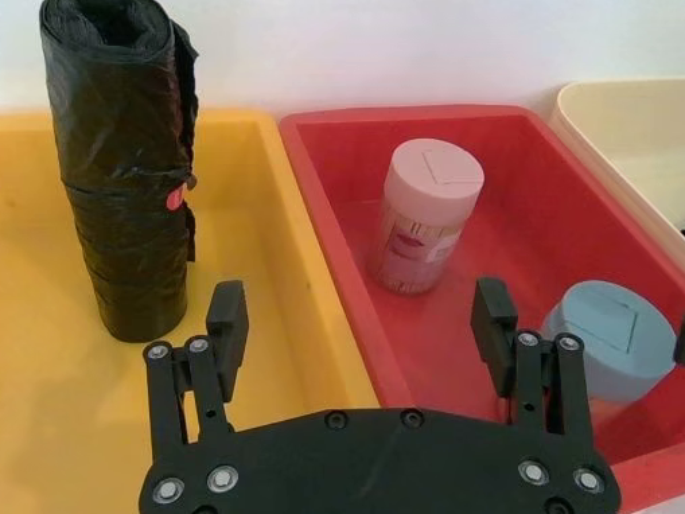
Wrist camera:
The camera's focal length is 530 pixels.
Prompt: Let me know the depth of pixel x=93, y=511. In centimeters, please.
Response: ~22.2 centimeters

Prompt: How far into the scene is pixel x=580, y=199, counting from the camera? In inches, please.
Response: ~13.2 inches

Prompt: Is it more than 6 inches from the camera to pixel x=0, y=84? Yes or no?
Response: Yes

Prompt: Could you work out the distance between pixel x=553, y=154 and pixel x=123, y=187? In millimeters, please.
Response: ~276 millimeters

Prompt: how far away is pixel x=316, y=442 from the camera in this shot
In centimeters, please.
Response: ~11.9 centimeters

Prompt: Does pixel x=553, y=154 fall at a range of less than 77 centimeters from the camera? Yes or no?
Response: Yes

